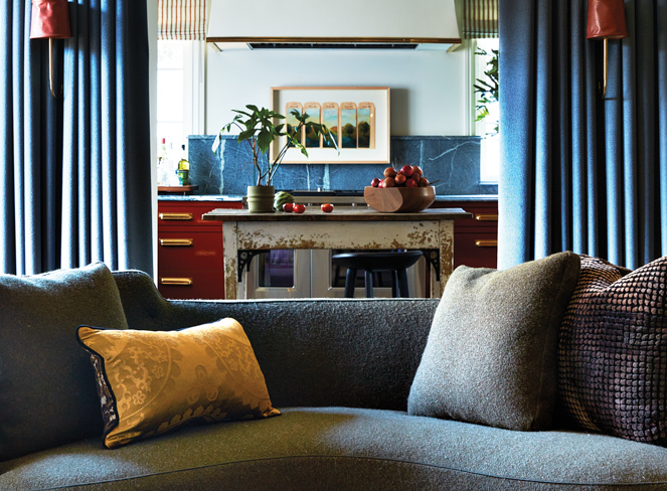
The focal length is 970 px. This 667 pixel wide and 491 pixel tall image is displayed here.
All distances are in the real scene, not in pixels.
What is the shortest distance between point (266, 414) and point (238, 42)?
13.1 ft

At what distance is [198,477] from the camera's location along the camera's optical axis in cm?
207

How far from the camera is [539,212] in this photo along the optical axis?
373cm

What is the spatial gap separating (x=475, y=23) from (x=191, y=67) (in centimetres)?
197

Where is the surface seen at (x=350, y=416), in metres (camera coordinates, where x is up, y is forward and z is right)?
(-0.42, 2.46, 0.04)

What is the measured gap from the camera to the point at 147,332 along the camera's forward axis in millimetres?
2372

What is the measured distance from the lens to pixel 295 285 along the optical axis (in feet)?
20.1

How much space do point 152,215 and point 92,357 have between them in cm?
161

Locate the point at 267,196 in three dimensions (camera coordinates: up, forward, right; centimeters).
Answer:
(23, 452, -31)

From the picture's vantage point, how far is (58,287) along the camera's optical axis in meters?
2.44

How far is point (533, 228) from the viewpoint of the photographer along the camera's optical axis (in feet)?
12.3

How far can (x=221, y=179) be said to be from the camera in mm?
6771

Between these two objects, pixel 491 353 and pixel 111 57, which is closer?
pixel 491 353

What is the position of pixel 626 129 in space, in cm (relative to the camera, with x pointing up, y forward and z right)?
(45, 371, 112)

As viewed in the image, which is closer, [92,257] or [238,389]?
[238,389]

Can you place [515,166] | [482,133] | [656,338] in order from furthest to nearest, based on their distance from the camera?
[482,133]
[515,166]
[656,338]

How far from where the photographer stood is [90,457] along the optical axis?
213cm

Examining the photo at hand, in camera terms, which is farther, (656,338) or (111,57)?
(111,57)

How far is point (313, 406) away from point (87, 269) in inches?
28.1

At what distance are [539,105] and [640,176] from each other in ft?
1.58

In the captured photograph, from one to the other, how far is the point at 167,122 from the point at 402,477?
4998 mm

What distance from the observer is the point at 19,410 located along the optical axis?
2.22m

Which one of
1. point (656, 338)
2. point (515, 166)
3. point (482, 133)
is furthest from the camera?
point (482, 133)
